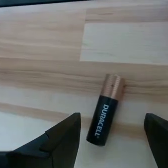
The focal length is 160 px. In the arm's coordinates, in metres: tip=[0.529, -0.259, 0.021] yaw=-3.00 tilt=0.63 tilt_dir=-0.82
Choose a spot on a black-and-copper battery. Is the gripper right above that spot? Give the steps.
Black-and-copper battery: pixel (104, 109)
Where the gripper would land: (113, 119)
Offset right in the image ≈ -0.003 m
Offset up in the image ≈ 0.006 m
Image right, in the arm's axes = (cos(yaw), sin(yaw)) = (cos(-3.00), sin(-3.00)) = (-0.990, -0.141)
Image up, in the arm's axes = (-sin(yaw), cos(yaw)) = (0.141, -0.990)
Move = offset right × image right + offset up × image up = -0.003 × (-0.990, -0.141) + 0.006 × (0.141, -0.990) = (0.004, -0.006) m
Goal = tip + move = (0.529, -0.259) + (0.004, -0.006) = (0.533, -0.265) m
Length of the move = √(0.004² + (-0.006)²) = 0.007 m
Lined up (within 0.02 m)? 0.007 < 0.02, so yes
